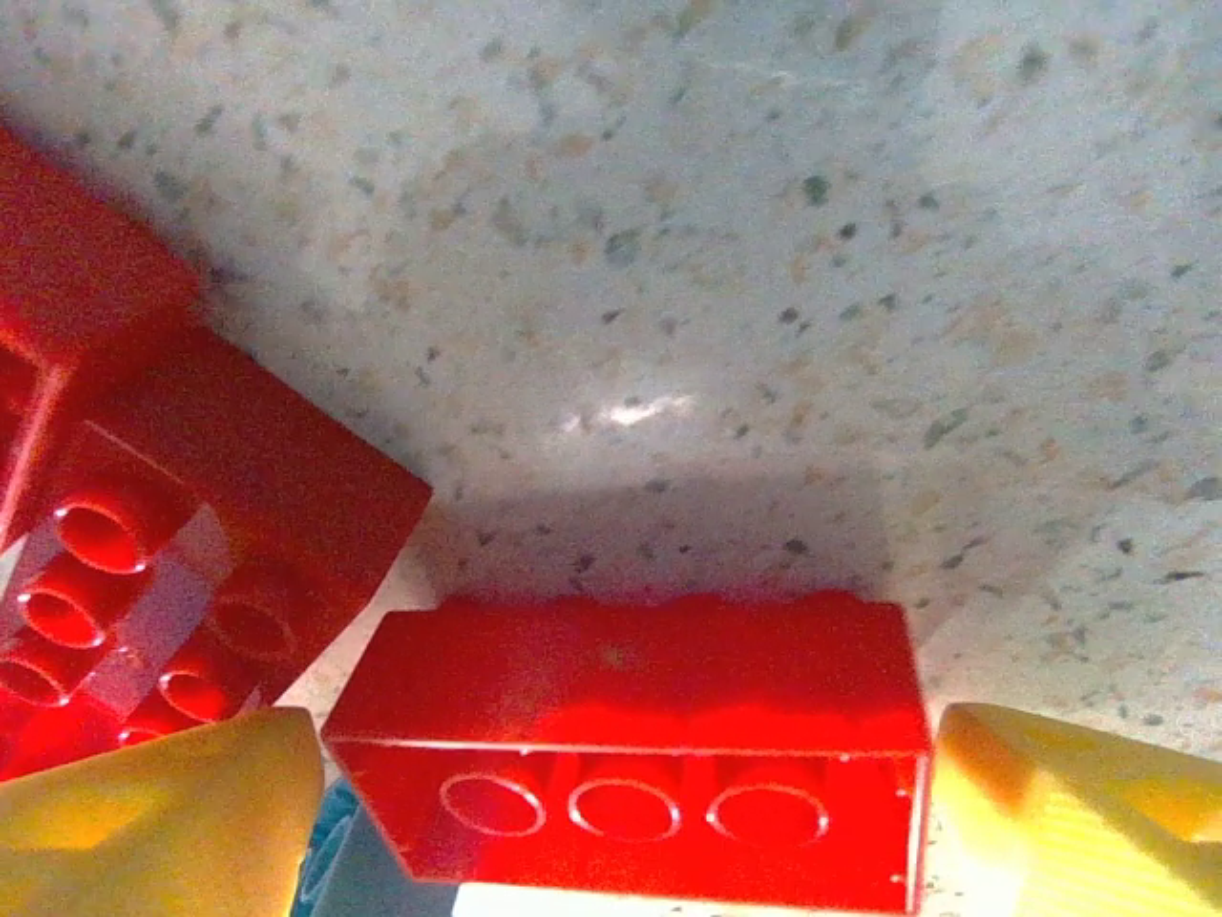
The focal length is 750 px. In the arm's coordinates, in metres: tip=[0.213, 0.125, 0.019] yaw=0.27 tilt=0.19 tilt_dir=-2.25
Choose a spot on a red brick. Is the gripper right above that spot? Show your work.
Red brick: pixel (629, 753)
Going straight down, the gripper lands at: (624, 744)
Offset right in the image: about 0.001 m
Offset up in the image: about 0.008 m
Image right, in the arm's axes = (cos(yaw), sin(yaw)) = (cos(0.27), sin(0.27)) = (0.964, 0.267)
Image up, in the arm's axes = (-sin(yaw), cos(yaw)) = (-0.267, 0.964)
Move = offset right * image right + offset up * image up = 0.001 * (0.964, 0.267) + 0.008 * (-0.267, 0.964) = (-0.001, 0.008) m
Goal = tip + move = (0.213, 0.125) + (-0.001, 0.008) = (0.212, 0.133) m
Length of the move = sqrt((-0.001)^2 + 0.008^2) = 0.008 m
Lined up (within 0.02 m)? 0.008 < 0.02, so yes
